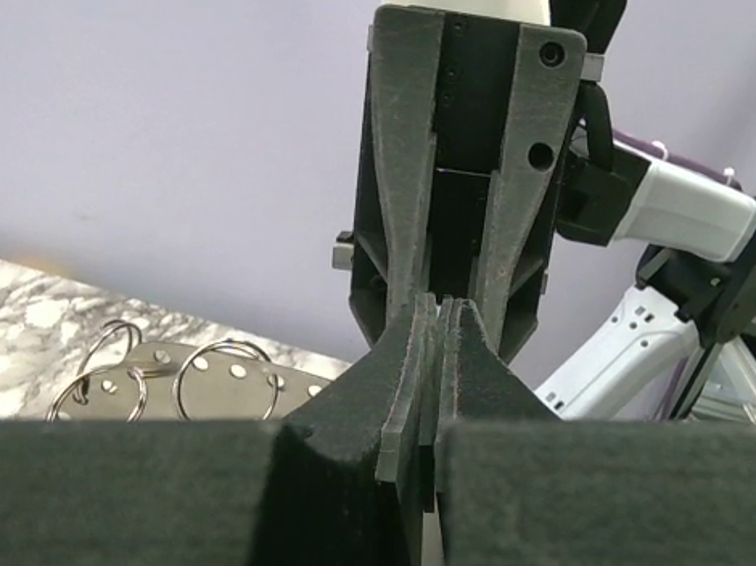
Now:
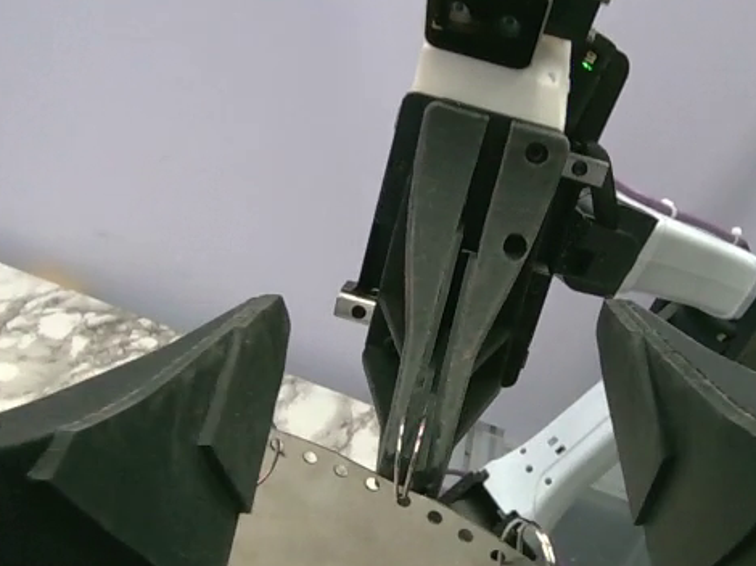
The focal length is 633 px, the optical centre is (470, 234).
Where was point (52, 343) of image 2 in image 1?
[41, 331]
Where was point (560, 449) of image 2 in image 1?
[558, 404]
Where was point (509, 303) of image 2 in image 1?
moved
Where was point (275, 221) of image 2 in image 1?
[257, 191]
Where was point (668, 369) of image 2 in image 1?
on the gripper
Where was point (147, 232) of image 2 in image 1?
[127, 212]
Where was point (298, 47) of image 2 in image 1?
[263, 9]
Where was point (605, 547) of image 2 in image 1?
hidden
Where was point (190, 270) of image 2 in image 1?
[175, 248]
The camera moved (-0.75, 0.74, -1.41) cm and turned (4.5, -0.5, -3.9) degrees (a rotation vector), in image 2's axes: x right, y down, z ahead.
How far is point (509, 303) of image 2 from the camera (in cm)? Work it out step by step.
Match in image 1: it moved, so can't triangulate
Estimated depth ≈ 22.9 cm
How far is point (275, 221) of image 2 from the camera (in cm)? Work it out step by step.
Match in image 1: (257, 191)
Lens distortion: small
Without the rotation = (257, 191) rotated by (-4.5, 0.5, 3.9) degrees = (265, 227)
Shift in x = 265 − 275 = -10 px
Pixels from centre = 265 − 470 = -205 px
Depth = (focal length × move right − pixels from centre × move ahead) / shift = (633 × (-0.75) − (-205) × (-1.41)) / (-10) = (-474.75 − 289.05) / (-10) = -763.8 / (-10) = 76.4 cm
